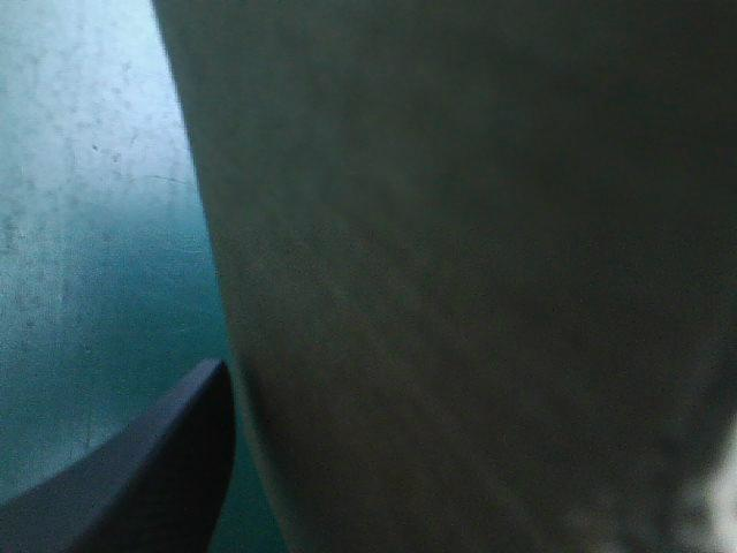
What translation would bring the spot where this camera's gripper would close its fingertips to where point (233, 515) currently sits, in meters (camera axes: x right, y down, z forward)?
(-0.064, 0.096, 0.153)

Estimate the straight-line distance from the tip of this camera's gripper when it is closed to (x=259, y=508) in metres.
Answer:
0.19

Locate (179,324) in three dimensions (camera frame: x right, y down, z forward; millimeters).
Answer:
(-89, 37, 274)

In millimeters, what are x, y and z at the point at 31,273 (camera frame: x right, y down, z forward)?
(-144, 11, 249)

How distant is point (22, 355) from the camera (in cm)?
24.3

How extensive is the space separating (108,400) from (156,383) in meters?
0.02

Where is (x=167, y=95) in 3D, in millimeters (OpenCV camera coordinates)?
(-98, -77, 287)

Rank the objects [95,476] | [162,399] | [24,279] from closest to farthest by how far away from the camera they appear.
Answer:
[95,476] → [162,399] → [24,279]

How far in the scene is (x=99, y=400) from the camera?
0.25m

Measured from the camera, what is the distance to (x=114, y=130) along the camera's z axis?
0.894 ft

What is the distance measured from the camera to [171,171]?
11.12 inches

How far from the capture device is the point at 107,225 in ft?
0.87

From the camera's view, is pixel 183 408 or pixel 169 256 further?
pixel 169 256

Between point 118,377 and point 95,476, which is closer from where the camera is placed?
point 95,476

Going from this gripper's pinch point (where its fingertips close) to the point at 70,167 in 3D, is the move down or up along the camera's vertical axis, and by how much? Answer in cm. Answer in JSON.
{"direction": "up", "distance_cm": 6.8}

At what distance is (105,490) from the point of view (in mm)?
72

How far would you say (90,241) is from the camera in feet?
0.86

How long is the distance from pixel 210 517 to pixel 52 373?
17.8 cm

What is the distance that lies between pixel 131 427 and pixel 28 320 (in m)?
0.19

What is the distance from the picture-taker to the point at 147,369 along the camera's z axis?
26.5cm

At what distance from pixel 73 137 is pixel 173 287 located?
82 millimetres

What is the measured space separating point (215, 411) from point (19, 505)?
3.9 centimetres

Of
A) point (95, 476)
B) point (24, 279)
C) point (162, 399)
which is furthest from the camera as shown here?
point (24, 279)

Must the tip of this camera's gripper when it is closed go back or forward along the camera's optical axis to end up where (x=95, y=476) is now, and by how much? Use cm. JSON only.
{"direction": "back", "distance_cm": 4.4}

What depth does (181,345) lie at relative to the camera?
273mm

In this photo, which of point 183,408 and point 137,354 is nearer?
point 183,408

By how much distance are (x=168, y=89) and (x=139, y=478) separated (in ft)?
0.81
